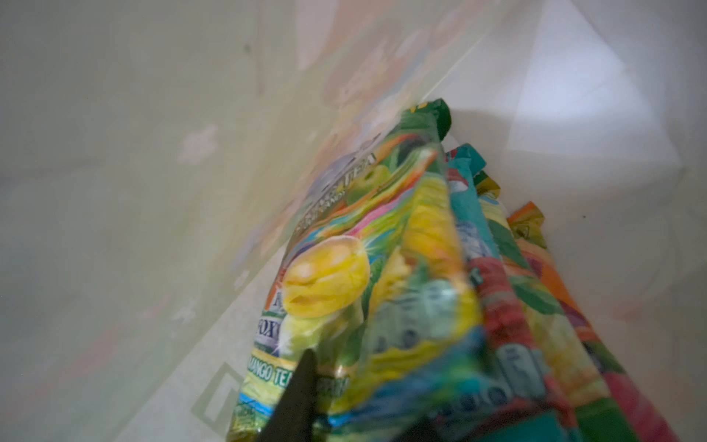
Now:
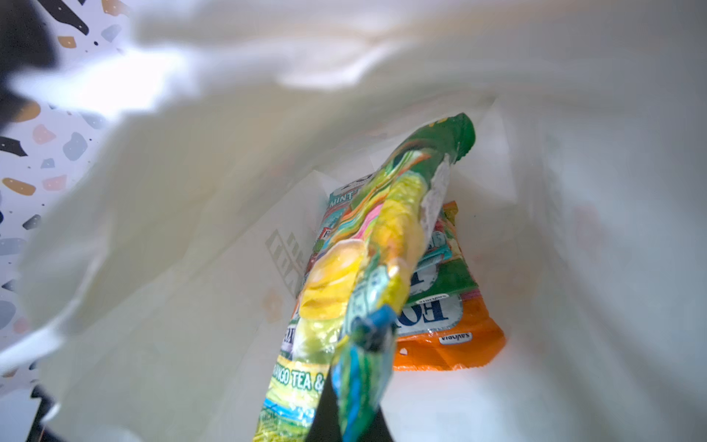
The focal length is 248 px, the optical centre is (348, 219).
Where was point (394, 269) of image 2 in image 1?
moved
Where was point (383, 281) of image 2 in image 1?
moved
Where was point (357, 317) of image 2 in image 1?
moved
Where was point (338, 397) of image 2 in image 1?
moved
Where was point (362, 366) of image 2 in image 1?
moved
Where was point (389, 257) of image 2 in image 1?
moved
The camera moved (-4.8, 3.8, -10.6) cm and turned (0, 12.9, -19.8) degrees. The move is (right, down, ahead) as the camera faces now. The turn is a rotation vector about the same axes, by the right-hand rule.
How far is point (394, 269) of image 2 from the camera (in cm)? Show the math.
In image 1: it moved, so can't triangulate
Estimated depth ≈ 6.6 cm
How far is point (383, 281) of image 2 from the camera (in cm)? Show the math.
In image 1: it moved, so can't triangulate
Estimated depth ≈ 6.5 cm
